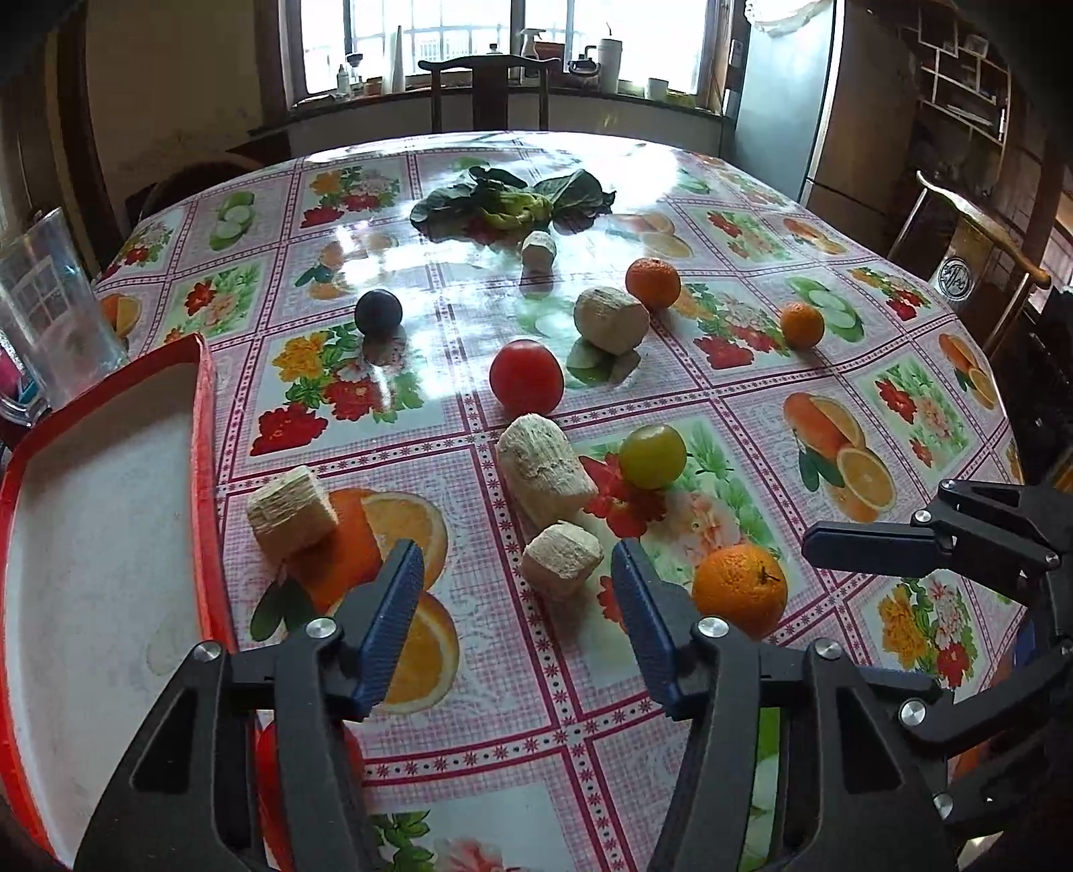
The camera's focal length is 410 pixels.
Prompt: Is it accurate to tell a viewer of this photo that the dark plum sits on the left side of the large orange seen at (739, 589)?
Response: yes

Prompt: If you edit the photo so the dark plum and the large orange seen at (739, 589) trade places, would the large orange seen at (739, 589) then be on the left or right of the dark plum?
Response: left

